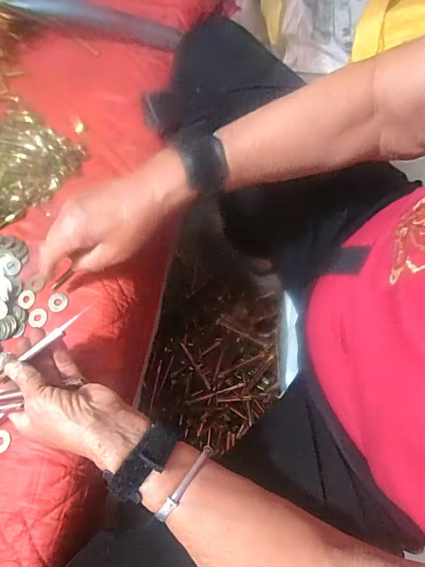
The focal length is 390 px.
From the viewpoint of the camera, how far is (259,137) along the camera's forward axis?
0.353m

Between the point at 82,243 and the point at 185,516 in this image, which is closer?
the point at 185,516

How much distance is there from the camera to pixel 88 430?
0.274 metres

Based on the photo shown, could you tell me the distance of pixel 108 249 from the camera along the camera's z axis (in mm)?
354

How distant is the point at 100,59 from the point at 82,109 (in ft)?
0.294

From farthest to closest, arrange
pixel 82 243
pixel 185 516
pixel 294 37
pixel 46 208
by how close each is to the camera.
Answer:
pixel 294 37 > pixel 46 208 > pixel 82 243 > pixel 185 516

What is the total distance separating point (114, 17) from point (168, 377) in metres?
0.526

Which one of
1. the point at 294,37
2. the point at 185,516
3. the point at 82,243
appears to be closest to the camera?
the point at 185,516

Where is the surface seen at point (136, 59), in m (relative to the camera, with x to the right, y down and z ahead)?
(-0.109, -0.286, 0.572)

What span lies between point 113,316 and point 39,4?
413 mm

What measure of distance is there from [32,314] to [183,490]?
10.09 inches

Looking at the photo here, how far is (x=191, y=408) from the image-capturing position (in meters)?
0.647

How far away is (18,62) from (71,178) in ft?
0.765

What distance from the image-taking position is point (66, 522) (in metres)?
0.317

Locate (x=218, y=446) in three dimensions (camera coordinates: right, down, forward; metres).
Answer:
(0.006, 0.308, 0.664)

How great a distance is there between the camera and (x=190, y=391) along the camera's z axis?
0.662 metres

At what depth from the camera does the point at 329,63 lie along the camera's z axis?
1.220 metres

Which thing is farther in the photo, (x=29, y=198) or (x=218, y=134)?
(x=29, y=198)

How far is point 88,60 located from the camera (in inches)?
22.96

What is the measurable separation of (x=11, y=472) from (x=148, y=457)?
0.164 metres

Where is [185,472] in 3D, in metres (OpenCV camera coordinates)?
(-0.022, 0.150, 0.274)

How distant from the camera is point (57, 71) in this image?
0.577 meters
